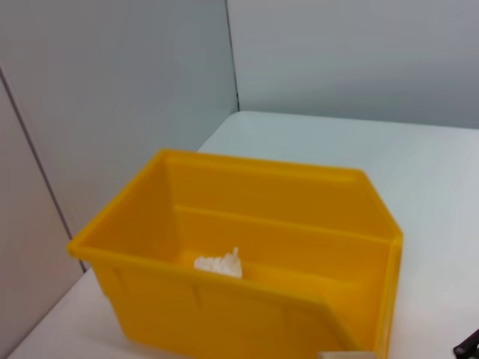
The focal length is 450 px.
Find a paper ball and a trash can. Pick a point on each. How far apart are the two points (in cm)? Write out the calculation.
Paper ball: at (221, 263), depth ≈ 39.8 cm
Trash can: at (247, 239), depth ≈ 43.3 cm
Difference in the image plane ≈ 2.9 cm
Depth difference = 43.3 - 39.8 = 3.5 cm
Straight-line distance = √(difference in the image plane² + depth difference²) = √(2.9² + 3.5²) = 4.5 cm
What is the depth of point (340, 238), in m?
0.393
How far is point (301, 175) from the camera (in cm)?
37.6
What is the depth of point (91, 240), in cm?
33.3
